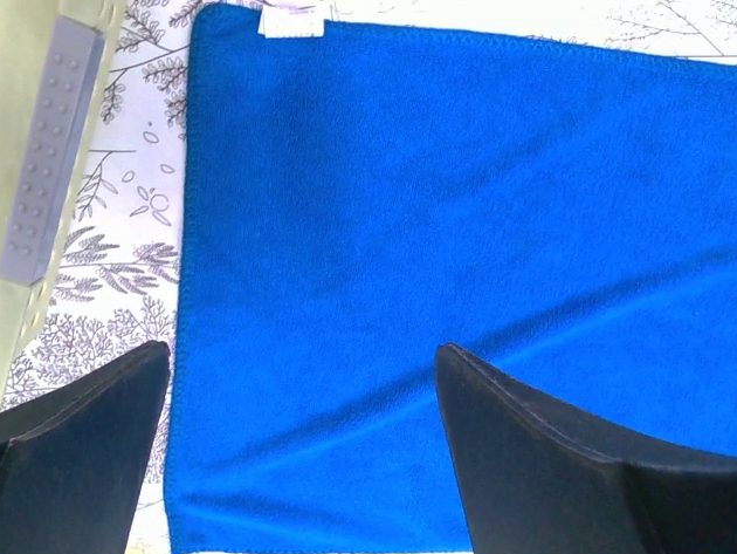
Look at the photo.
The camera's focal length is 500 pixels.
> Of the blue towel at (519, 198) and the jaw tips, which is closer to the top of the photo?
The blue towel at (519, 198)
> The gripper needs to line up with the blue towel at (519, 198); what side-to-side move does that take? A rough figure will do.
Right by 11 centimetres
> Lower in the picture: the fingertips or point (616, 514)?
Point (616, 514)
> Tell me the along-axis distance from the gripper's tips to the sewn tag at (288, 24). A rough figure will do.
15 centimetres
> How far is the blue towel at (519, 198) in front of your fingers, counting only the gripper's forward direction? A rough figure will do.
11 centimetres
